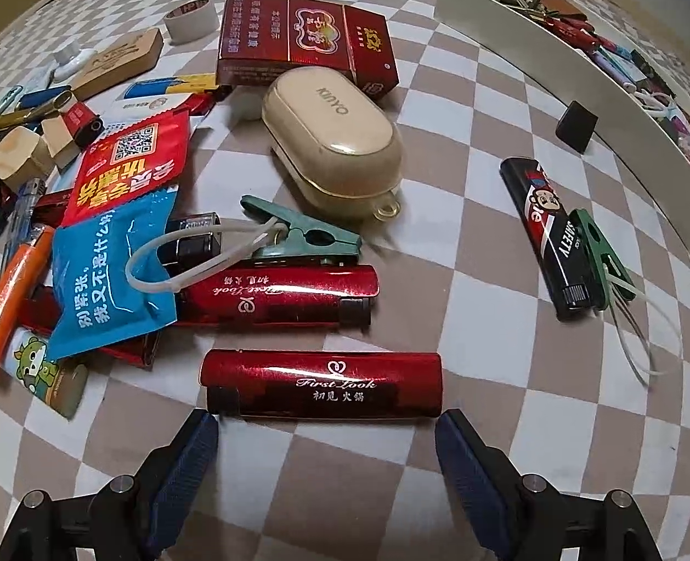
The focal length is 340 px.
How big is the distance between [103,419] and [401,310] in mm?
121

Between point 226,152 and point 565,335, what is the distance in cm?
17.3

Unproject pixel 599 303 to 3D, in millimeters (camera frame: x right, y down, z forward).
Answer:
(111, 6, 117)

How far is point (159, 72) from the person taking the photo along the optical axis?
0.623ft

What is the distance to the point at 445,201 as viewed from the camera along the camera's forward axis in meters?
0.143

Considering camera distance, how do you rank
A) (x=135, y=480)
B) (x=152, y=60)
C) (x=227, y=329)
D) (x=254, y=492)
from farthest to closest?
(x=152, y=60) → (x=227, y=329) → (x=254, y=492) → (x=135, y=480)

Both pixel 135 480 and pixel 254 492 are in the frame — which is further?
pixel 254 492

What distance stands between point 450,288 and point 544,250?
49 mm

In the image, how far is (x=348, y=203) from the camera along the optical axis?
12.0 cm

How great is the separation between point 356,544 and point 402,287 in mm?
92

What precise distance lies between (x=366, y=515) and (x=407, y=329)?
0.066 meters

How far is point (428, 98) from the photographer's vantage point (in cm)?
17.5

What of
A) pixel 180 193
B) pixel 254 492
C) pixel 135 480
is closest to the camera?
pixel 135 480

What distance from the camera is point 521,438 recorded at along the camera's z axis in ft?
0.334

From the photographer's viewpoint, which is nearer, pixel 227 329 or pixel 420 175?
pixel 227 329

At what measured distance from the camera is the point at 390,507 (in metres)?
0.091

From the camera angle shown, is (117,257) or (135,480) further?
(117,257)

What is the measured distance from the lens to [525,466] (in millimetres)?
97

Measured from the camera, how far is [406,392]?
0.098 meters

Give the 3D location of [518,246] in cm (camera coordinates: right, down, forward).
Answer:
(7.6, -1.7, 13.5)

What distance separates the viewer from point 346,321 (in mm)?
114

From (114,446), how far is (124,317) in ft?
0.165

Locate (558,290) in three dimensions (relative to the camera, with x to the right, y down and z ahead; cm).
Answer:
(8.9, 0.1, 12.2)
